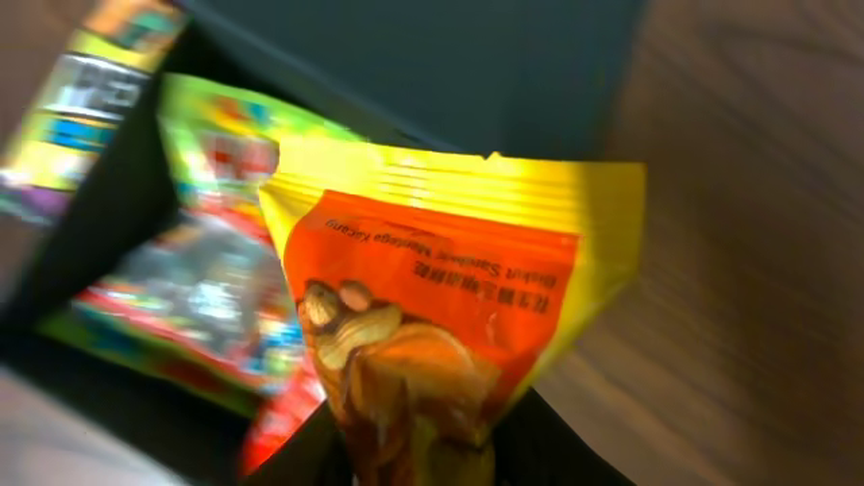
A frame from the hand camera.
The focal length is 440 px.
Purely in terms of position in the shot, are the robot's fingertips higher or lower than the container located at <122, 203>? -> Lower
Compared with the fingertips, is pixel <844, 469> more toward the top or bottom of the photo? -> Bottom
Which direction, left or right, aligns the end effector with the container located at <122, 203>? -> Left
